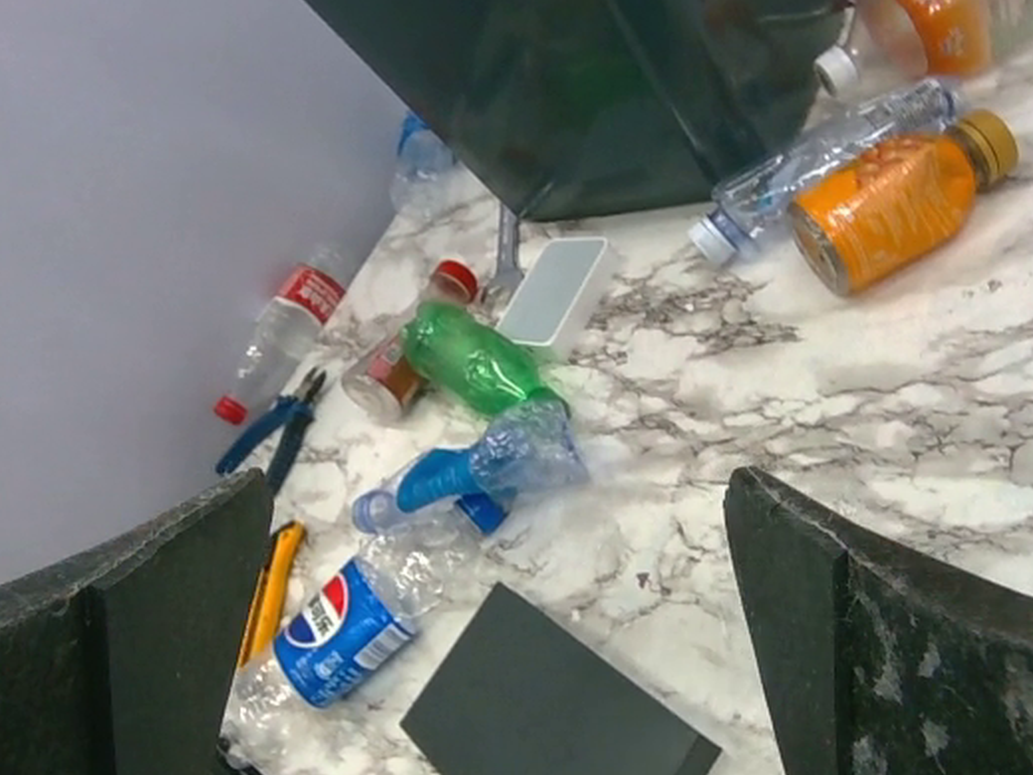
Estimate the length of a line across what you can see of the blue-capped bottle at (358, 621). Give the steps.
Actual size ~ 6.2 cm
Edges: (323, 588), (392, 654)
Size in pixels = sqrt((392 - 323)**2 + (654 - 588)**2) = 95 px
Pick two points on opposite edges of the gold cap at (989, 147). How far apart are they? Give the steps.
Actual size ~ 4.0 cm
Edges: (972, 111), (1004, 177)
Size in pixels = sqrt((1004 - 972)**2 + (177 - 111)**2) = 73 px
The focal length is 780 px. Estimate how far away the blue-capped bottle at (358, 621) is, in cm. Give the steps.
Distance from the camera = focal length * actual size / size in pixels = 780 * 6.2 / 95 = 50.9 cm
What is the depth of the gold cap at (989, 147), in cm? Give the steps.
Distance from the camera = focal length * actual size / size in pixels = 780 * 4.0 / 73 = 42.7 cm
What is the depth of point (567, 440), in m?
0.474
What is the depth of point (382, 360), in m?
0.631
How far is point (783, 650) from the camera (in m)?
0.116
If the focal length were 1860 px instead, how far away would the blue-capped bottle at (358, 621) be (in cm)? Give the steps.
Distance from the camera = focal length * actual size / size in pixels = 1860 * 6.2 / 95 = 121.4 cm
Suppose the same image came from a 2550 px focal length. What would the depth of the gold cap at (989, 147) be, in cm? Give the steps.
Distance from the camera = focal length * actual size / size in pixels = 2550 * 4.0 / 73 = 139.7 cm
